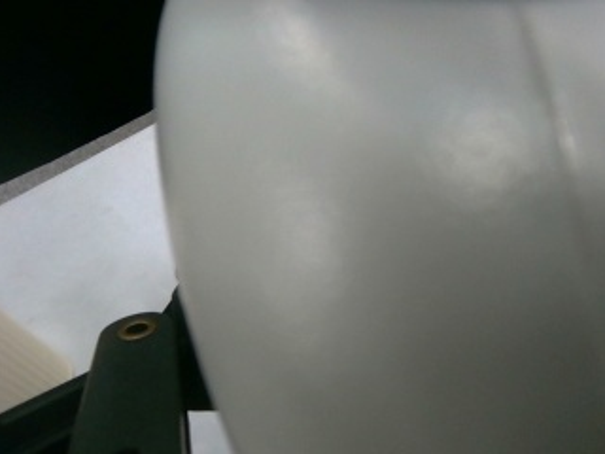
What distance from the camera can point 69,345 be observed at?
1.106ft

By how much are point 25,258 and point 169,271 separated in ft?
0.450

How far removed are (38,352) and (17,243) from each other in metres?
0.170

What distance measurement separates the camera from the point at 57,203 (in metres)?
0.442

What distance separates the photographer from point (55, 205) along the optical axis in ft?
1.441

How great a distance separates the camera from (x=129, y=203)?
0.438 meters

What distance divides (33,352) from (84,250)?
13.8cm

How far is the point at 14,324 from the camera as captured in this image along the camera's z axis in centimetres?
26.7

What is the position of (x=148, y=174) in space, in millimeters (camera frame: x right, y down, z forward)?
(-168, -57, 464)

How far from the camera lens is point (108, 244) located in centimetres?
40.3

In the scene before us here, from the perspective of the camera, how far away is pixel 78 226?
1.378 feet

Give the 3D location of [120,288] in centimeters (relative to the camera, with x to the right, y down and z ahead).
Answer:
(-15.8, 5.4, 37.0)

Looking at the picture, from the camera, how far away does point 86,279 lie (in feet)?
1.242

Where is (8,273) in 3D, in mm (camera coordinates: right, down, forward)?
(-263, 42, 386)

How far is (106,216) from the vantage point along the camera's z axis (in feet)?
1.397
